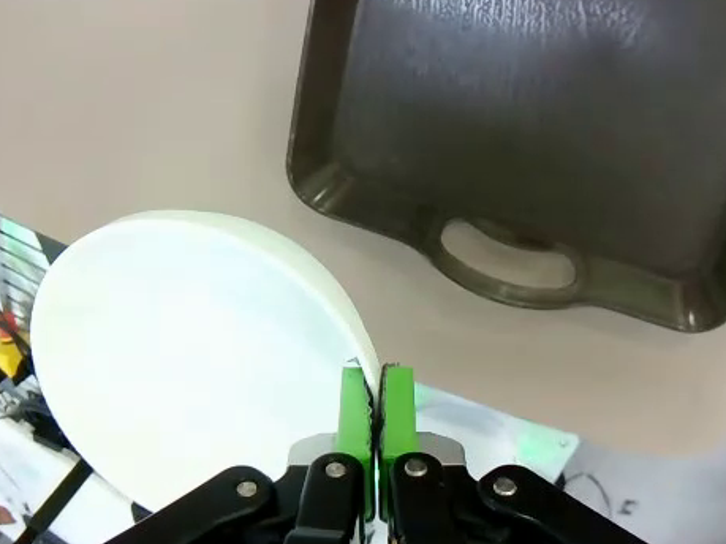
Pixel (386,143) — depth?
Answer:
13.5 inches
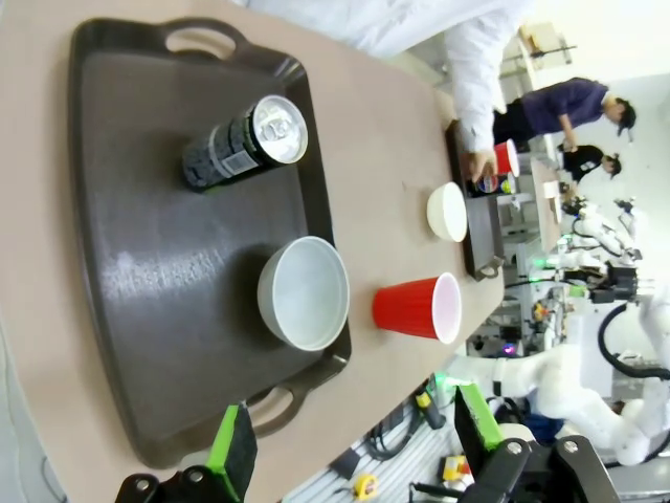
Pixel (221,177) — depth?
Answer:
12.4 inches
